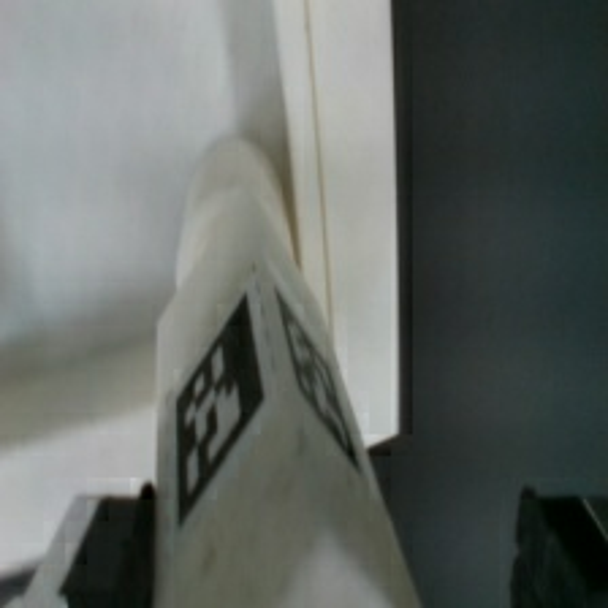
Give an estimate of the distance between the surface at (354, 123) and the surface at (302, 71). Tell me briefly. 16 mm
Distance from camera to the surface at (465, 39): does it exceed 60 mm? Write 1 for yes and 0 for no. 1
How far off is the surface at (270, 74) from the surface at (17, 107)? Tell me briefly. Somewhere around 75 mm.
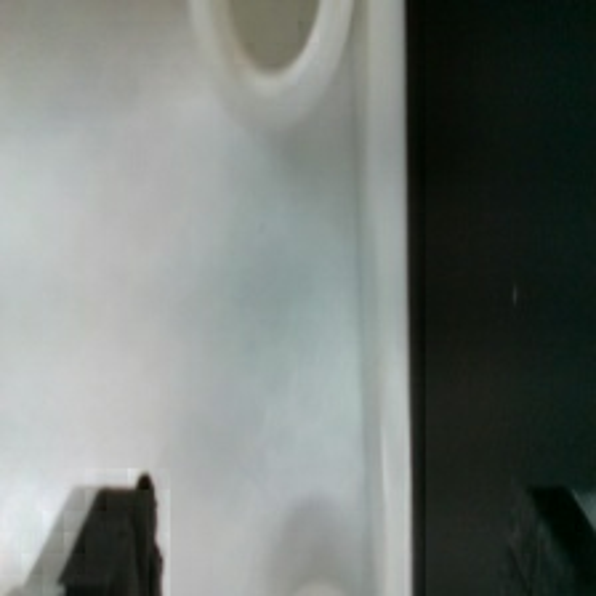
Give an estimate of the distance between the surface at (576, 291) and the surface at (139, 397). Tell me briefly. 135 mm
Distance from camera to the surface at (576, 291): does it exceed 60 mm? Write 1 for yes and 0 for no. 1
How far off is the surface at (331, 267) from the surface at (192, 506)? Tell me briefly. Somewhere around 63 mm.
